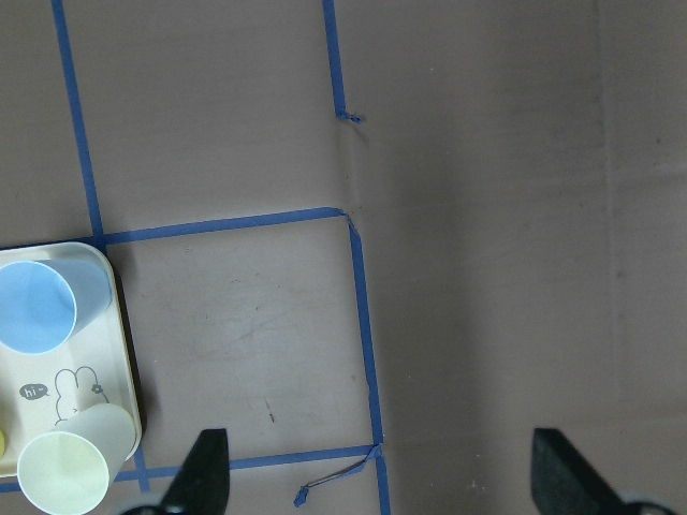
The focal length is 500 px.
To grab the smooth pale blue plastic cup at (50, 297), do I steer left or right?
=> left
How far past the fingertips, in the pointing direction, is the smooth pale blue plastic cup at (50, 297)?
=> 0.301 m
